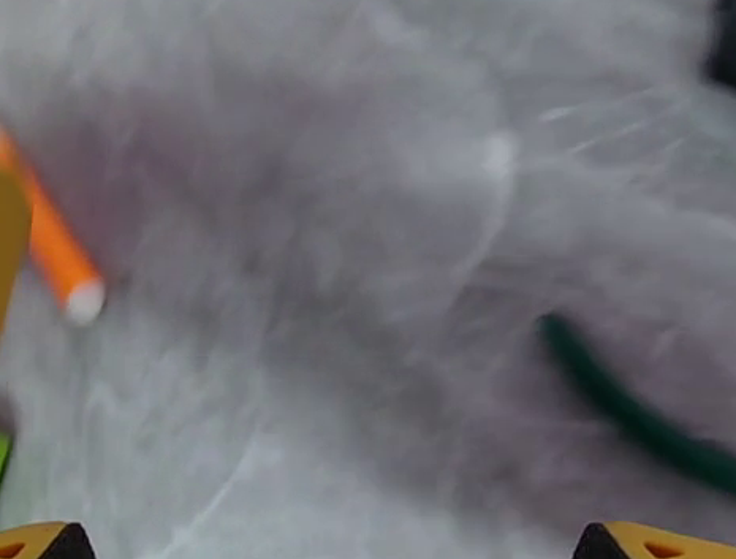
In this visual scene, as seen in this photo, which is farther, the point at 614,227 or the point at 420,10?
the point at 420,10

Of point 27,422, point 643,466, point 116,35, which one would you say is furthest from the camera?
point 116,35

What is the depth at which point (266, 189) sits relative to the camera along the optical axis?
232 mm

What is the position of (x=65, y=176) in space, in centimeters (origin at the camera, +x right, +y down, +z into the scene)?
(-12.5, -4.1, 25.5)

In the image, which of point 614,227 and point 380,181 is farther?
point 380,181

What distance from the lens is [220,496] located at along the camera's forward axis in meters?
0.201

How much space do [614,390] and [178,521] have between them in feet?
0.462

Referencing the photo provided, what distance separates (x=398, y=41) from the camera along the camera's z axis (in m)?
0.240

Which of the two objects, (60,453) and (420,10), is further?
(420,10)

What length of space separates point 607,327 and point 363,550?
0.099m

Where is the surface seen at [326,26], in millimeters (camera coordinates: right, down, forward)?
(-15, -99, 250)

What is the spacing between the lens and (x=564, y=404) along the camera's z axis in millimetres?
190

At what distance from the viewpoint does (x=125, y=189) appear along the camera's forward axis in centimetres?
24.6

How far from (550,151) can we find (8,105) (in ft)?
0.799

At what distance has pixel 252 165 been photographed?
0.776ft

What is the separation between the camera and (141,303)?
0.229 m

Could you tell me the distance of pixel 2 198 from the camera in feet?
0.392

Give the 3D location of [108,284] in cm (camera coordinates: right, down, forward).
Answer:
(-9.5, 0.3, 23.4)

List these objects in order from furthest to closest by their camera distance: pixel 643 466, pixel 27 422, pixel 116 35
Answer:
1. pixel 116 35
2. pixel 27 422
3. pixel 643 466

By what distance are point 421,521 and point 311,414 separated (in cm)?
4.8

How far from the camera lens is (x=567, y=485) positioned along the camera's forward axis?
7.17 inches

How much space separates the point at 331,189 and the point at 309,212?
11 millimetres

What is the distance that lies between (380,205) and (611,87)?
9.2 cm
